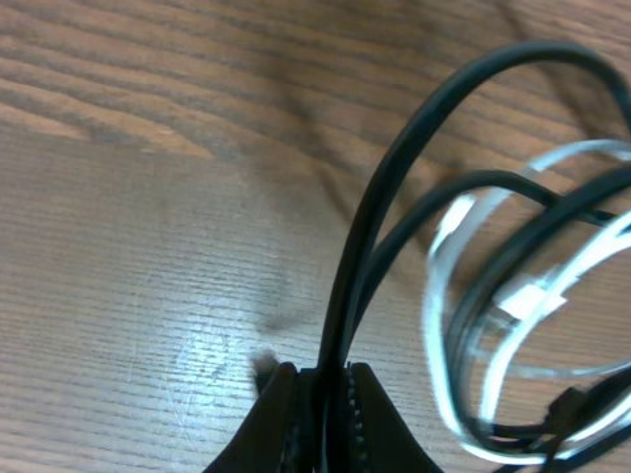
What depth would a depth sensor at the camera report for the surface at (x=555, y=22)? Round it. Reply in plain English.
About 22cm from the camera.

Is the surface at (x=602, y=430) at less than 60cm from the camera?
Yes.

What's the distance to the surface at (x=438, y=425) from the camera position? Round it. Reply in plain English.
The camera is 23cm from the surface at (x=438, y=425).

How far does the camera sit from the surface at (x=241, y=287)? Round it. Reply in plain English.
The surface at (x=241, y=287) sits about 22cm away.

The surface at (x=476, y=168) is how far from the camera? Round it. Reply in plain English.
Depth: 22cm.

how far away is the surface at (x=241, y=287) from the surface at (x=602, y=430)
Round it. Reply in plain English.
My estimate is 22cm.

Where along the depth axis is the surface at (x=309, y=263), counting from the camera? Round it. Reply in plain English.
Maybe 22cm.

